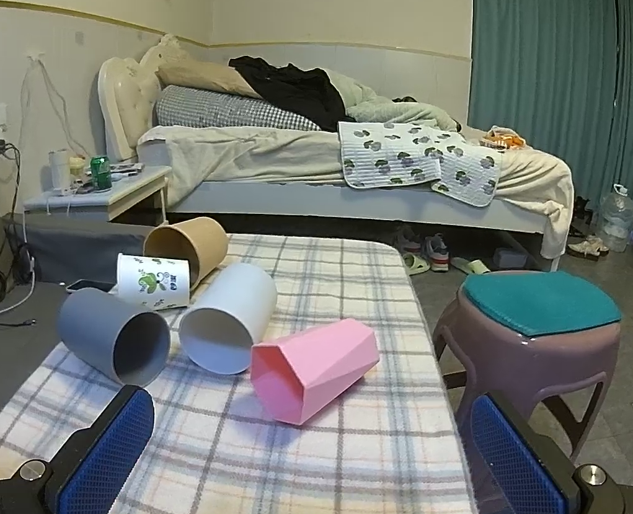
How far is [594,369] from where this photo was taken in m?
0.47

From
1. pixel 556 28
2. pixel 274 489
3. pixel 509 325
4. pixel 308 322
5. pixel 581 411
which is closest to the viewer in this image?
pixel 274 489

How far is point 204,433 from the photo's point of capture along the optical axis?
260 millimetres

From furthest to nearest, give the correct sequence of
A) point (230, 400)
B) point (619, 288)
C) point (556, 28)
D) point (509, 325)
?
point (556, 28), point (619, 288), point (509, 325), point (230, 400)

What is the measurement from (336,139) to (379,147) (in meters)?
0.18

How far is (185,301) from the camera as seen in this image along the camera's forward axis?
410 millimetres

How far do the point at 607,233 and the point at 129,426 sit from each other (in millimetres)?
2988

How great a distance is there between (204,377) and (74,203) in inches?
38.97

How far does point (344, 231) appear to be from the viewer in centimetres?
187.9

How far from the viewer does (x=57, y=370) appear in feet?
0.98

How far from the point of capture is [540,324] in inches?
19.28

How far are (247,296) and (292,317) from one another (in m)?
0.10

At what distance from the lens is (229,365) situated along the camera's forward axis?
0.33 m

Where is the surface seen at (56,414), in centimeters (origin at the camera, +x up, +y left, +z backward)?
(-13.1, 22.4, -25.1)

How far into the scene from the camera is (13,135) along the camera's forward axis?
36.38 inches

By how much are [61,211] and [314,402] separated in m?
1.14

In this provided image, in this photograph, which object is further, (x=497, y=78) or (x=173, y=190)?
(x=497, y=78)

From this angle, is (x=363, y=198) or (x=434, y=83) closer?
(x=363, y=198)

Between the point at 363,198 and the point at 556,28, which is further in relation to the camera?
the point at 556,28

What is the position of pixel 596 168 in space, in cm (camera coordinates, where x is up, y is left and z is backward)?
(88.2, -263.9, -283.6)

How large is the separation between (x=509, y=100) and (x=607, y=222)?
128.9 centimetres

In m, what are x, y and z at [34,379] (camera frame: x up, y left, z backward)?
(-0.115, 0.275, -0.283)

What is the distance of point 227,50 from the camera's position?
8.667 ft
